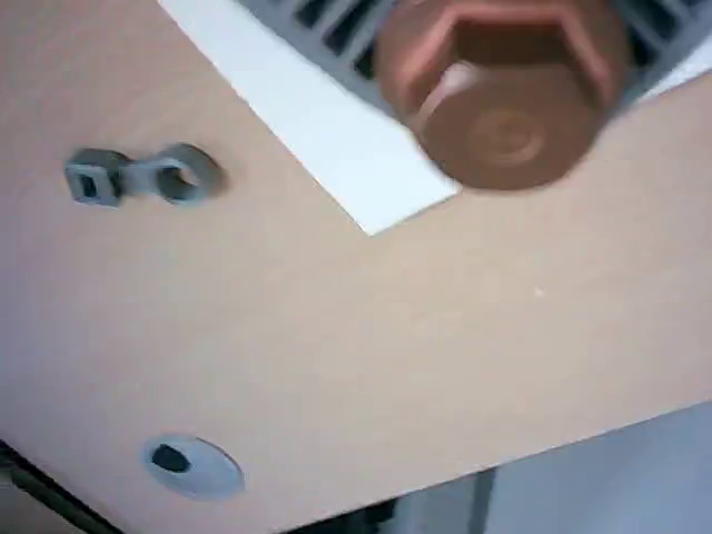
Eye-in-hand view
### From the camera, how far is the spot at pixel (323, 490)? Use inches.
10.7

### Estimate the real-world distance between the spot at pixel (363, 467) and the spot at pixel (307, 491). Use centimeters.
4.1

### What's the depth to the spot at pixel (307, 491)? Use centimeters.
27.6

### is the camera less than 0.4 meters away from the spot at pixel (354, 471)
Yep.

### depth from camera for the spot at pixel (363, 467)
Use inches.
10.1

